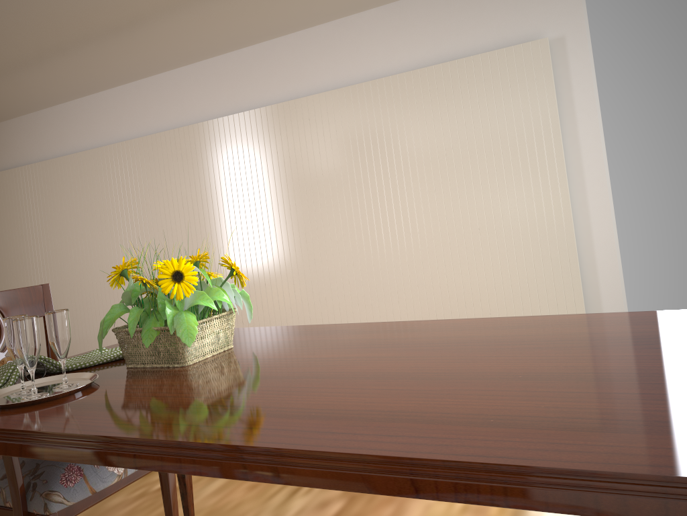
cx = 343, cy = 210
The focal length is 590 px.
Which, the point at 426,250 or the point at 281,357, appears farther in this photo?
the point at 426,250

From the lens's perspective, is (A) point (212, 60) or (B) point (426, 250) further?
(A) point (212, 60)

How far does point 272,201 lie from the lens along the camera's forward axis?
14.6ft

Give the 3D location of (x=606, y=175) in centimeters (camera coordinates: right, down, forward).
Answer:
(154, -20, 347)

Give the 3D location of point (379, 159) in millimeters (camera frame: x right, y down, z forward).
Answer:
(244, -346, 4040)

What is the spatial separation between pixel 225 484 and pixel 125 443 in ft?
6.12

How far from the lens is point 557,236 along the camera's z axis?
354cm

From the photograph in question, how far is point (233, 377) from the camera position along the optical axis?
105 centimetres

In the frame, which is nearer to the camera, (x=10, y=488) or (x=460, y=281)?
(x=10, y=488)

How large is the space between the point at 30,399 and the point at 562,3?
3484 millimetres

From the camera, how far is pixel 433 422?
0.70 metres

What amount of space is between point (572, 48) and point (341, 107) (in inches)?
60.3

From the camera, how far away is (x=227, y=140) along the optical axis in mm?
4612

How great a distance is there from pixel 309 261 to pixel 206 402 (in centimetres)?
341

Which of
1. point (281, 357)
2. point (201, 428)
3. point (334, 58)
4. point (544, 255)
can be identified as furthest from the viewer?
point (334, 58)

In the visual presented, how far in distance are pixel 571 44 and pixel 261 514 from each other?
3001mm

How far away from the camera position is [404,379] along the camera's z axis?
2.94ft

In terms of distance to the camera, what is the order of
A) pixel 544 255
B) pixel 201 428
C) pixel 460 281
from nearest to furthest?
pixel 201 428
pixel 544 255
pixel 460 281

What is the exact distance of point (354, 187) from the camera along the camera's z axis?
4.13 metres

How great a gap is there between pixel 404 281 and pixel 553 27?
185 centimetres

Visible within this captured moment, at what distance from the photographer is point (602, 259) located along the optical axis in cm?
350

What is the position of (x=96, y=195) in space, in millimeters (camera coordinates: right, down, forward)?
(-2207, -136, 5295)

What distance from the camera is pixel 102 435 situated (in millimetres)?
811
